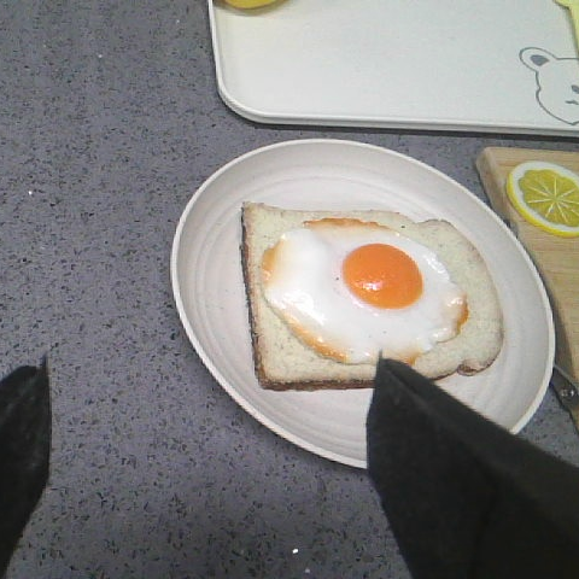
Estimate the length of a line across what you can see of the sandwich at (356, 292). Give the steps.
Real size: about 13.5 cm
Edge pixels: (248, 296), (495, 287)
Size in the image = sqrt((495 - 248)^2 + (296 - 287)^2) = 247 px
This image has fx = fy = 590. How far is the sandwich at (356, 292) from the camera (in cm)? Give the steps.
Depth = focal length * real size / size in the image = 590 * 13.5 / 247 = 32.2 cm
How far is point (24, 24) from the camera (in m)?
0.43
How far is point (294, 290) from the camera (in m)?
0.30
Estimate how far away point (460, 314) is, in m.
0.30
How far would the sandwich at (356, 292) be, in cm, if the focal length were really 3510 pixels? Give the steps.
Depth = focal length * real size / size in the image = 3510 * 13.5 / 247 = 191.8 cm
